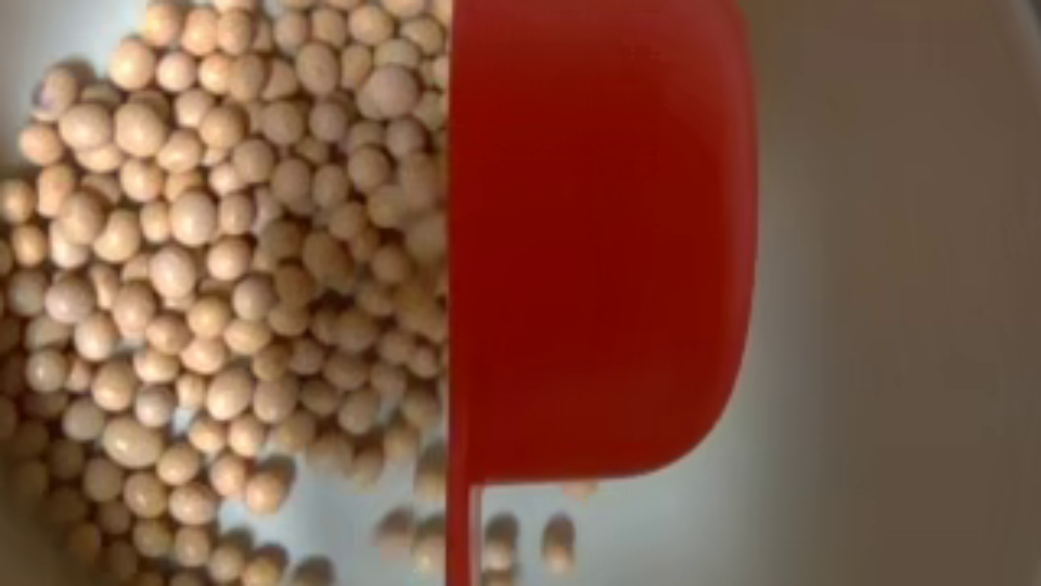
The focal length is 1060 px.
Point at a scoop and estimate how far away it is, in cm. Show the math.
Pixel: (600, 37)
Edges: (451, 315), (747, 318)
Apparent size = sqrt((747 - 451)^2 + (318 - 315)^2) = 296 px
True size: about 2.7 cm
Distance = focal length * true size / apparent size = 1060 * 2.7 / 296 = 9.7 cm
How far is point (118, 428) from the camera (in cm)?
15.5
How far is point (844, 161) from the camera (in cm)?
15.5
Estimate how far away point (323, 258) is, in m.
0.160
